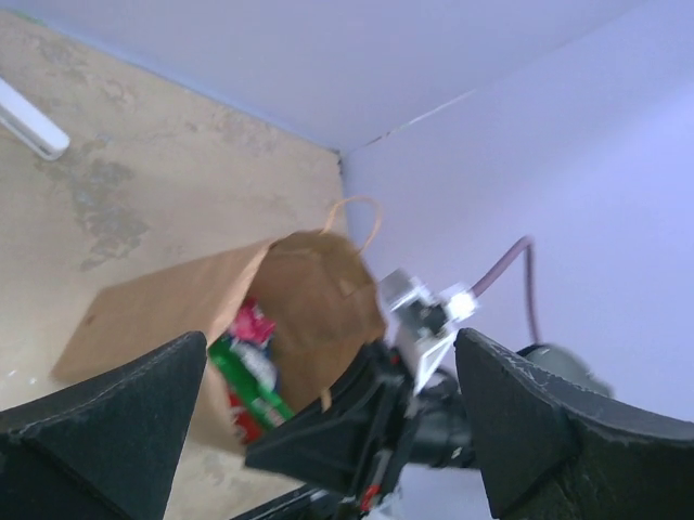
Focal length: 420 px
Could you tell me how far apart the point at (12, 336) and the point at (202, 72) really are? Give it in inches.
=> They're about 19.7 inches apart.
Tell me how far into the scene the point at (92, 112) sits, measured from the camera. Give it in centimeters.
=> It's roughly 59.6 centimeters from the lens.
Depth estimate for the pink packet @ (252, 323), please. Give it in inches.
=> The pink packet @ (252, 323) sits about 21.2 inches away.
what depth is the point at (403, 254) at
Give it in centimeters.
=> 96.8 centimeters, roughly.
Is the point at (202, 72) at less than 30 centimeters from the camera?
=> nope
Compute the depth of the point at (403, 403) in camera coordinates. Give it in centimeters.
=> 27.6 centimeters or so.
